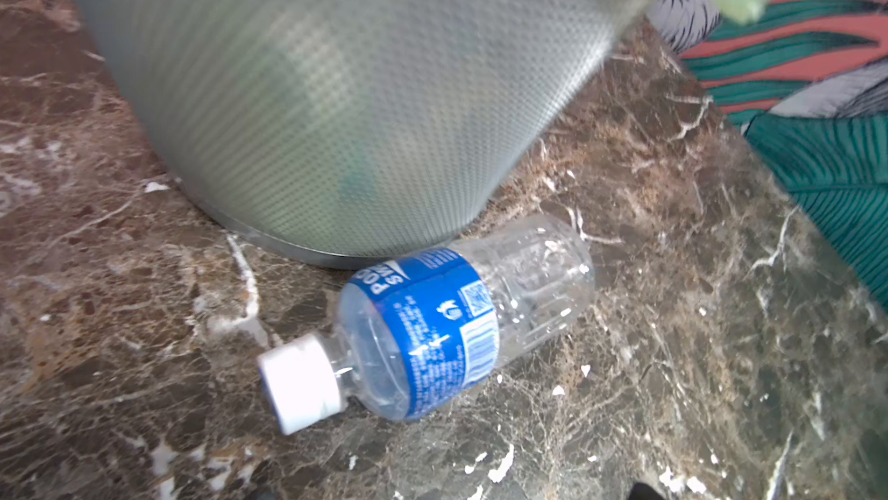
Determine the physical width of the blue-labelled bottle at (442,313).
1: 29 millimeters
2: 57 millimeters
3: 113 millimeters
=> 2
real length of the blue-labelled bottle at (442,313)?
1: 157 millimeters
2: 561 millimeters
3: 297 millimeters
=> 1
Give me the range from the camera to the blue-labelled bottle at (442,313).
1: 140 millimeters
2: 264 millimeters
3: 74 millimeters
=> 1
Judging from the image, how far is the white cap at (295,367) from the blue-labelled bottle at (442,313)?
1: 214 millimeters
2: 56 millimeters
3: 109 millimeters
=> 2
